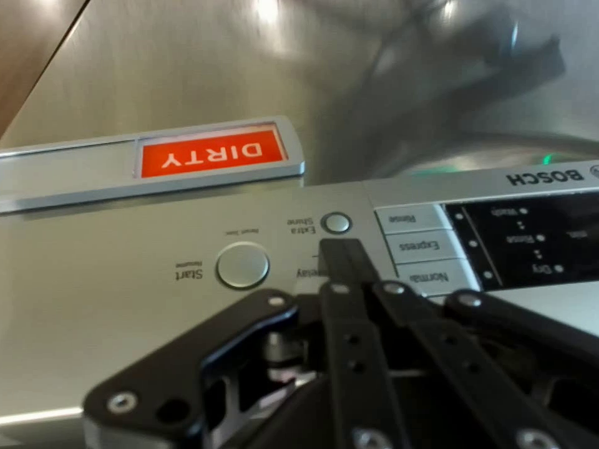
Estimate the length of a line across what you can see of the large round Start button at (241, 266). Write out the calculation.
True size: about 2.2 cm
Edge pixels: (215, 266), (269, 266)
Apparent size = 269 - 215 = 54 px
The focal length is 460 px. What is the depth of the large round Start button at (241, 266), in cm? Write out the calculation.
Depth = focal length * true size / apparent size = 460 * 2.2 / 54 = 18.7 cm
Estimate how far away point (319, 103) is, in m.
0.319
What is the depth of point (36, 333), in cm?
17.2
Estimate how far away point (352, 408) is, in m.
0.075
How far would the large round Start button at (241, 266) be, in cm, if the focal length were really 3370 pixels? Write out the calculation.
Depth = focal length * true size / apparent size = 3370 * 2.2 / 54 = 137.3 cm
